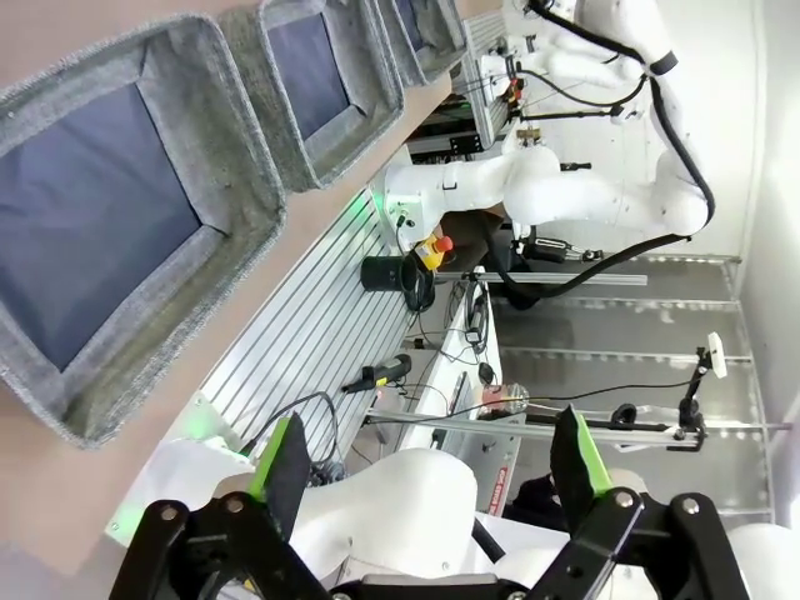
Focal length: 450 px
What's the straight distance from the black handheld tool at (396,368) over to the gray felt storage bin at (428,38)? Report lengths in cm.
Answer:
Just about 76.1 cm.
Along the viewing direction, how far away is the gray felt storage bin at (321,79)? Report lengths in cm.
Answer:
Estimated at 56.8 cm.
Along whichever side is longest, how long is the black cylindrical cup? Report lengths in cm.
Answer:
12.4 cm, roughly.
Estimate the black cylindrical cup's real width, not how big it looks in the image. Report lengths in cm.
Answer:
It measures about 7.3 cm.
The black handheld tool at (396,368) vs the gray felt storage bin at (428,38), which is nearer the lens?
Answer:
The closer one is the gray felt storage bin.
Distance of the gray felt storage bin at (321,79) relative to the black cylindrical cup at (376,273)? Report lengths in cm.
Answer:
roughly 47.9 cm
